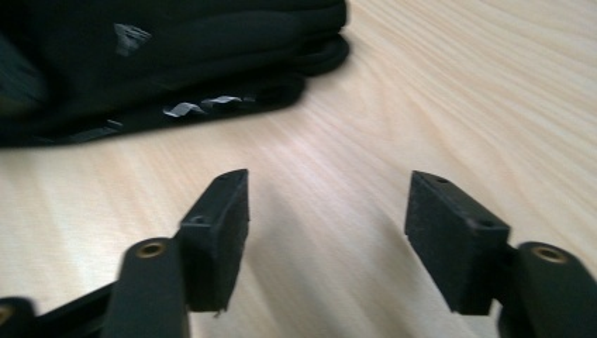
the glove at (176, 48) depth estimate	13cm
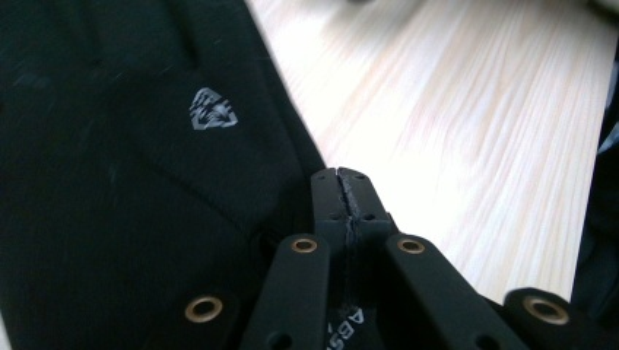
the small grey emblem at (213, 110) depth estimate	11cm
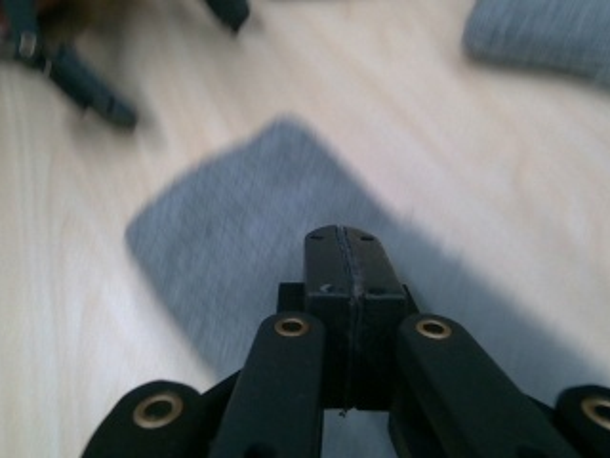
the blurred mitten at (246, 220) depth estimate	16cm
